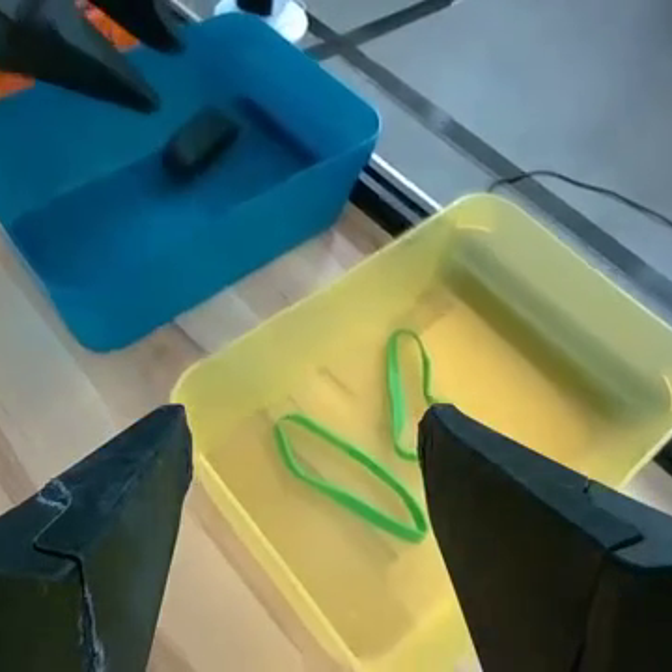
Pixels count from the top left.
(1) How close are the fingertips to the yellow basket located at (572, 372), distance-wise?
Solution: About 23.0 centimeters.
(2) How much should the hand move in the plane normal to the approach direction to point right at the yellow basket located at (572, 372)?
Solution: Move 14.1 centimeters right and 6.5 centimeters down.
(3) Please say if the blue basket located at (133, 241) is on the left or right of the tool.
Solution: I'm going with left.
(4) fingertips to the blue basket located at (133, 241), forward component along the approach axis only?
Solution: About 23.4 centimeters, forward only.
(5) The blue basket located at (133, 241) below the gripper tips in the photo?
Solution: No.
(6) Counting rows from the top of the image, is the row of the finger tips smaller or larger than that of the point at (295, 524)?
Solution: The row number is smaller for the finger tips.
